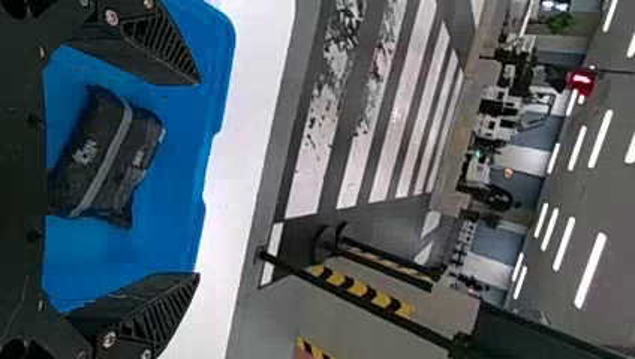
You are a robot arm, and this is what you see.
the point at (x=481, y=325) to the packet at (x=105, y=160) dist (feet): 5.2
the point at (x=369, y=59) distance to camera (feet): 8.1
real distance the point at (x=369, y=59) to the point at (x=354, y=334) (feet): 6.9
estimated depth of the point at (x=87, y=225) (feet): 1.1
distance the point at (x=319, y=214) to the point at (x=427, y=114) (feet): 8.9
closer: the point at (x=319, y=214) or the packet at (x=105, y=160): packet at (x=105, y=160)
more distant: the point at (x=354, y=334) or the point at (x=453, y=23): point at (x=453, y=23)
